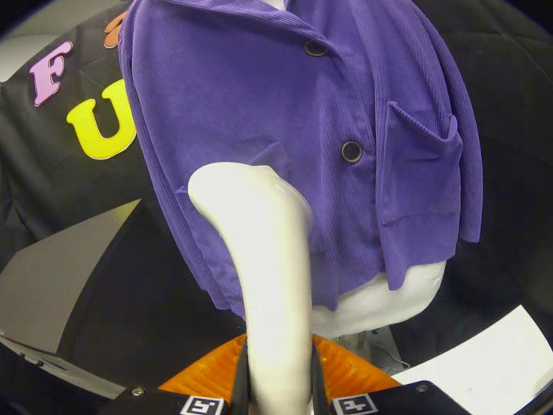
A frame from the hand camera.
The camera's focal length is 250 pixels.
Depth of point column 123, row 239 from the viewer (cm)? Digits only. 29.8
Next: point column 457, row 115 or point column 142, row 169, which is closer to the camera? point column 457, row 115
Depth to point column 100, row 267, please. Report lengths in cm. Digits only. 22.9
Find the distance between point column 206, row 256 and the camera. Report lengths in cm. Digits only. 30.2
Please estimate how far point column 206, row 256 lies from point column 457, row 115. Report lengths in cm. Digits only. 37.9
how far is point column 123, row 239 from point column 343, row 238 in real life
Report lengths in cm. Digits only. 29.1
Could you estimate how far point column 343, row 238 is from the camera (cm)? Digits only. 26.5
How much is the distance from point column 100, row 267 to point column 142, row 169 (cm)? Digits only. 66.8
